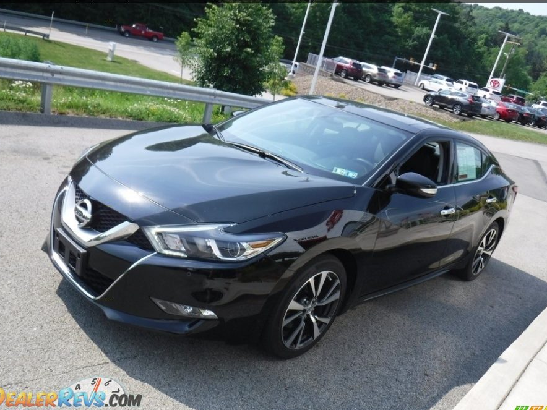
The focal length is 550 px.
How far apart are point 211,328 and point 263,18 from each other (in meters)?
16.0

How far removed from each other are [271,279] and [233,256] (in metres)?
0.29

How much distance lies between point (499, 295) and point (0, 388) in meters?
5.10

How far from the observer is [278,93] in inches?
1240

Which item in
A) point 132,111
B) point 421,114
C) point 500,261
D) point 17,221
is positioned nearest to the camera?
point 17,221

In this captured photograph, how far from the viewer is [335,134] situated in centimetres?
462

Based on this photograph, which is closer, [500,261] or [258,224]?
[258,224]

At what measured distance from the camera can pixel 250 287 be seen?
3216 mm

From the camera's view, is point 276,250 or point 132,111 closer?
point 276,250

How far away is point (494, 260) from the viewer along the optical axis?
294 inches

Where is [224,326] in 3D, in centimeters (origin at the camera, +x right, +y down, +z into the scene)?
(-29, 72, 326)

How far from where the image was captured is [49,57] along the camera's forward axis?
26.6 meters

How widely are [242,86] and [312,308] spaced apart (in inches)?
591

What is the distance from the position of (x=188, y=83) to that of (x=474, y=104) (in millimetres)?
21408

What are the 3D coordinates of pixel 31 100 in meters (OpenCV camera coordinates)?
(-3.98, -1.72, 9.13)

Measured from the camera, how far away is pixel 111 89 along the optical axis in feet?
32.6

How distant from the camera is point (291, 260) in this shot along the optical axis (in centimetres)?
334

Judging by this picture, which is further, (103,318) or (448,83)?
(448,83)

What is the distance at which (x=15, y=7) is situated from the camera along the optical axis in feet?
160

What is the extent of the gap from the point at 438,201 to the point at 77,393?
3.19 meters

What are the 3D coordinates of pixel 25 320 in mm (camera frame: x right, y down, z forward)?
(-1586, 737, 3537)

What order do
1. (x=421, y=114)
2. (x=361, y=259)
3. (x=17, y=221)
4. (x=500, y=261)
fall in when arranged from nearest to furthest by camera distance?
1. (x=361, y=259)
2. (x=17, y=221)
3. (x=500, y=261)
4. (x=421, y=114)

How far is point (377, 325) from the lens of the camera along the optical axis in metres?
4.64
